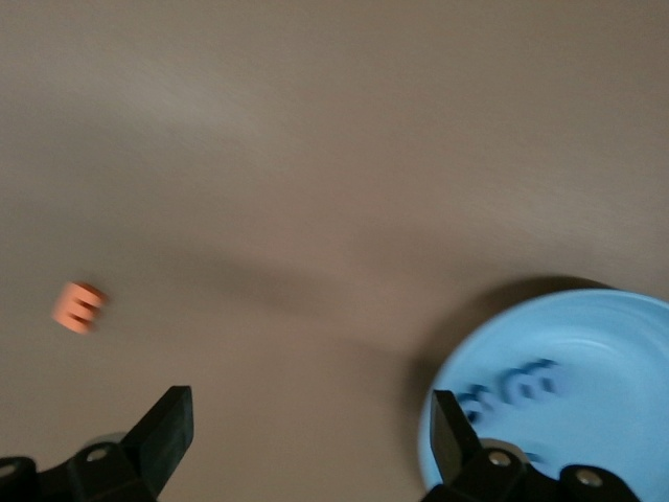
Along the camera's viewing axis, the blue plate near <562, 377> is 26.1 centimetres out.
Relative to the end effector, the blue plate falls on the right.
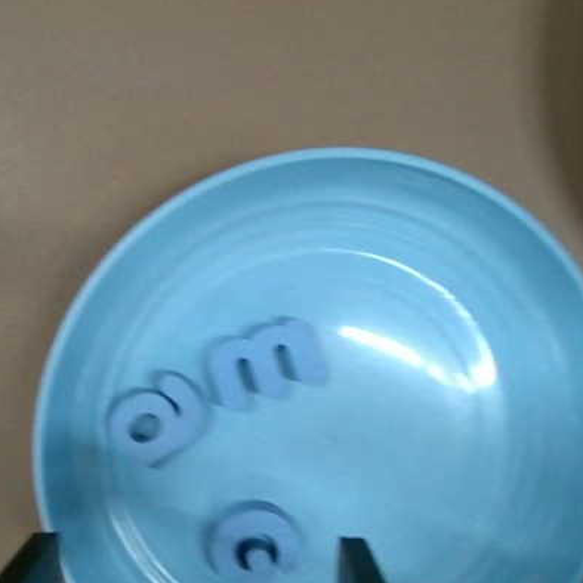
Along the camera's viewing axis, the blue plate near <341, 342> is 20.3 centimetres out.
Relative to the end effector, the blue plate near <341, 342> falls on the right.
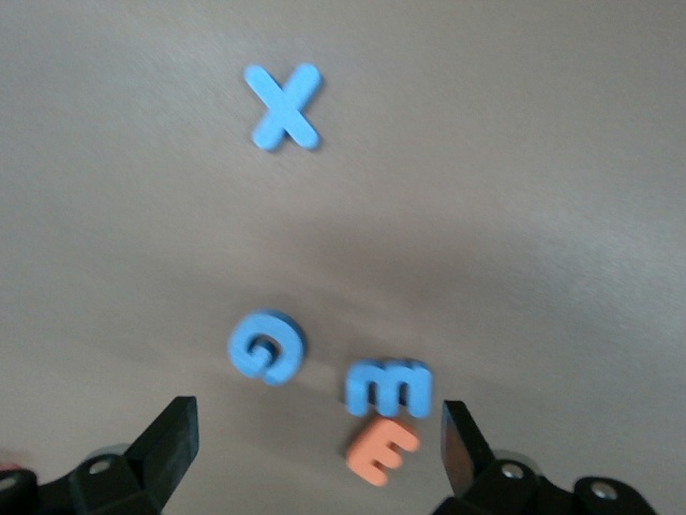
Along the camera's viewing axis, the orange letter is 19.0 centimetres out.
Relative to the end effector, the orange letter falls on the right.
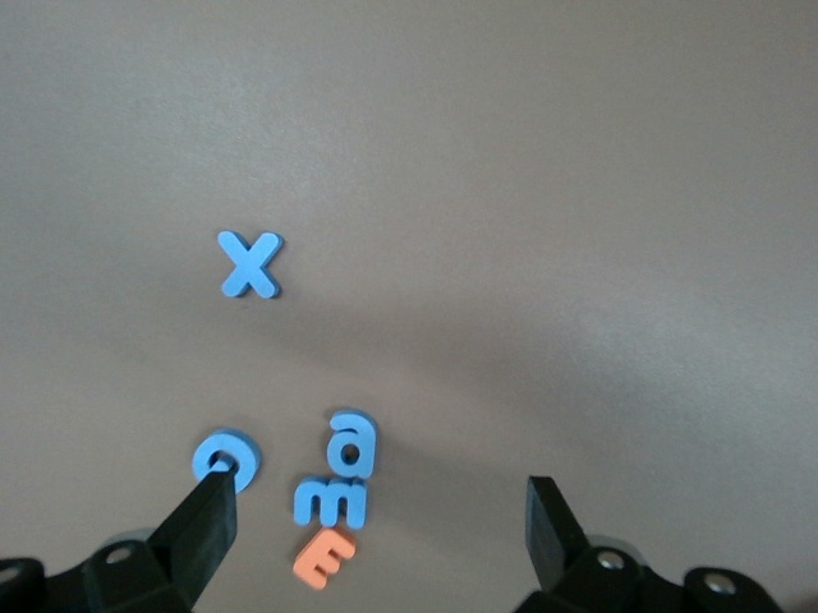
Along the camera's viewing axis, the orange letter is 25.8 centimetres out.
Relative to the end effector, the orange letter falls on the left.
